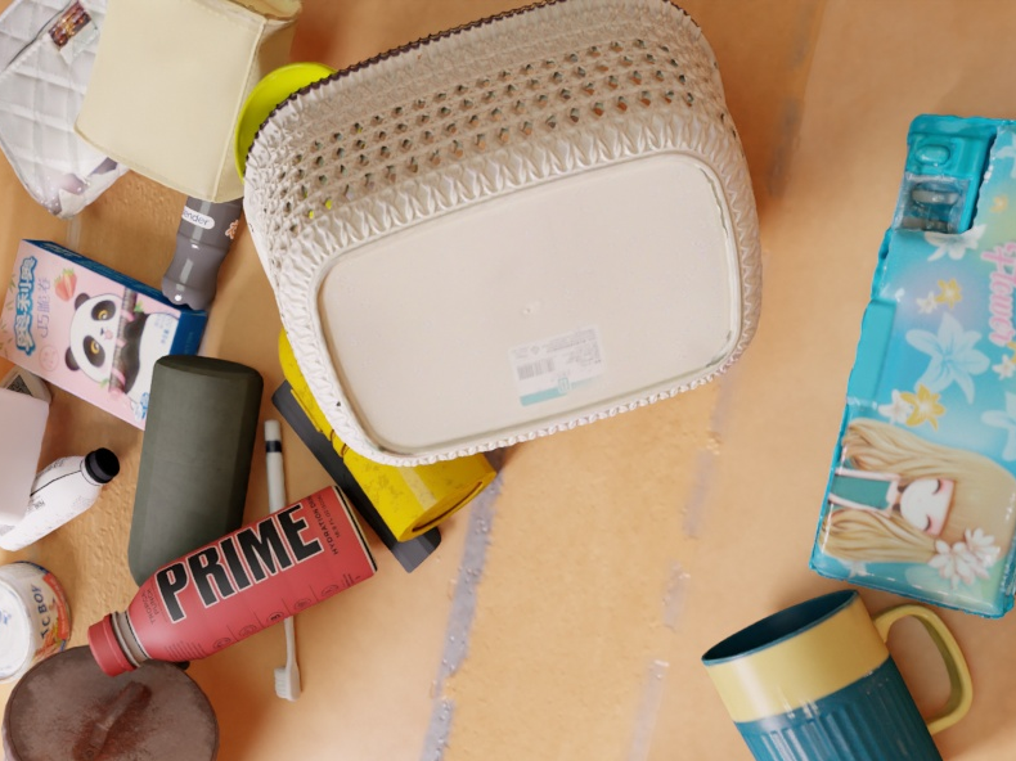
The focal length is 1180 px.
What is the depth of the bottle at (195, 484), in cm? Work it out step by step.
Opposite edges: (180, 355), (144, 584)
Actual size parallel to the image plane ≈ 15.2 cm
Size in pixels = √((180 - 144)² + (584 - 355)²) = 232 px
Distance from the camera = focal length · actual size / size in pixels = 1180 · 15.2 / 232 = 77.3 cm
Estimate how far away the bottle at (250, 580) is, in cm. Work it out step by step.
Opposite edges: (93, 655), (358, 526)
Actual size parallel to the image plane ≈ 18.0 cm
Size in pixels = √((358 - 93)² + (655 - 526)²) = 295 px
Distance from the camera = focal length · actual size / size in pixels = 1180 · 18.0 / 295 = 72.0 cm
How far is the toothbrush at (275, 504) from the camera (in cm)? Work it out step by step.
Opposite edges: (276, 420), (287, 700)
Actual size parallel to the image plane ≈ 18.5 cm
Size in pixels = √((287 - 276)² + (700 - 420)²) = 280 px
Distance from the camera = focal length · actual size / size in pixels = 1180 · 18.5 / 280 = 78.0 cm
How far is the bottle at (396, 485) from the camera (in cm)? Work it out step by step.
Opposite edges: (280, 331), (426, 531)
Actual size parallel to the image plane ≈ 14.7 cm
Size in pixels = √((426 - 280)² + (531 - 331)²) = 248 px
Distance from the camera = focal length · actual size / size in pixels = 1180 · 14.7 / 248 = 69.9 cm
